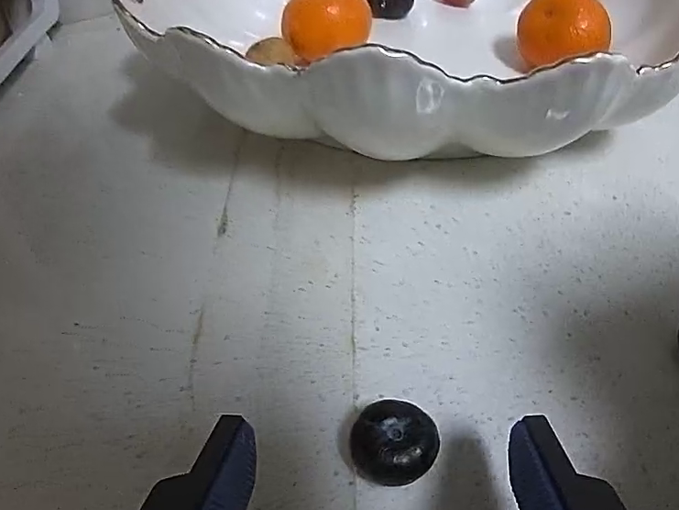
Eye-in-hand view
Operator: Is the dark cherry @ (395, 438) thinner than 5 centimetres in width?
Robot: Yes.
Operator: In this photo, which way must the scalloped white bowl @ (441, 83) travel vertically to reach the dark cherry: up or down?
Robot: down
